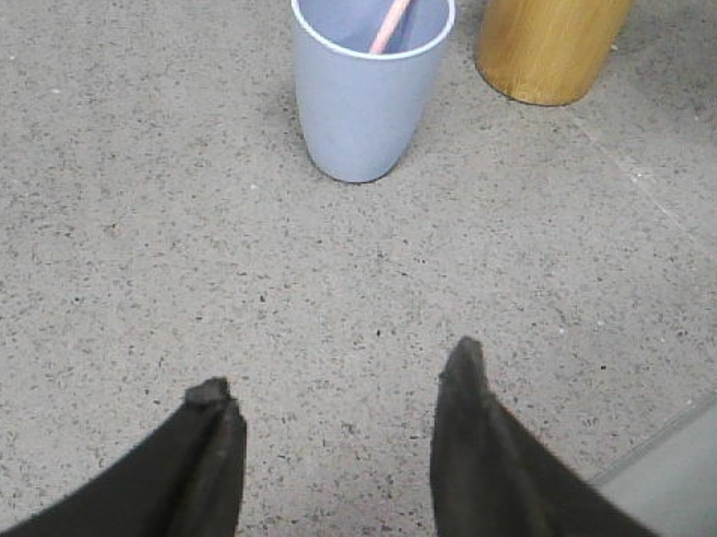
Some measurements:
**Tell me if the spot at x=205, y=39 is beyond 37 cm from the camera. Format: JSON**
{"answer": true}

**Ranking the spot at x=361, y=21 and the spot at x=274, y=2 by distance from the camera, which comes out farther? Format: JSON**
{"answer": "spot at x=274, y=2"}

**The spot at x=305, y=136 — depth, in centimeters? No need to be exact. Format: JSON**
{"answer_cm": 41}

